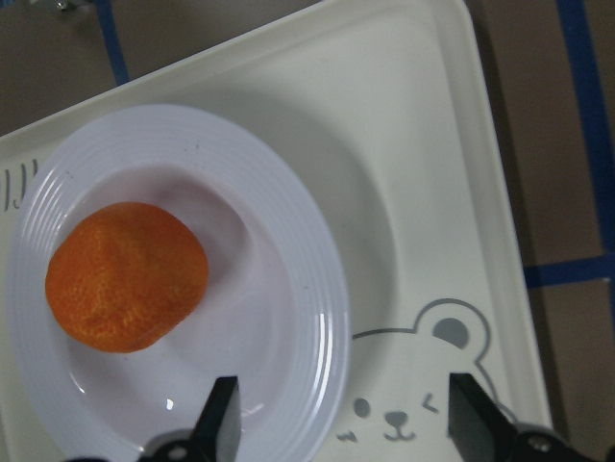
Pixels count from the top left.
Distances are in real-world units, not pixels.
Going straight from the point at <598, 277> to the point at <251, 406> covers 0.19 m.
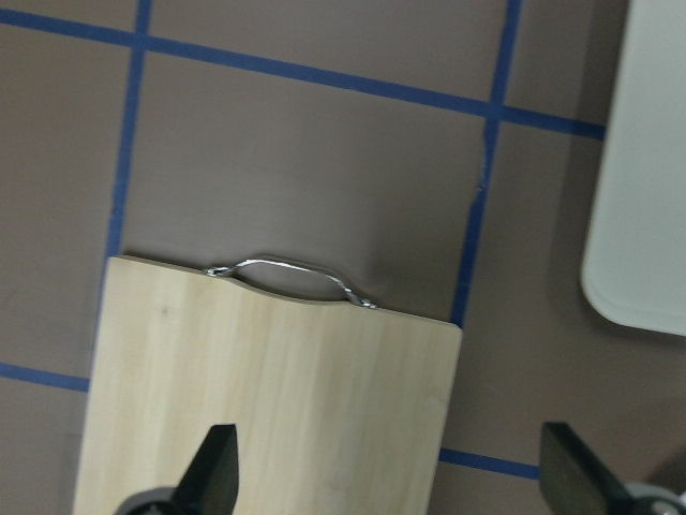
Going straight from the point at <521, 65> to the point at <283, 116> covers 0.16 m.
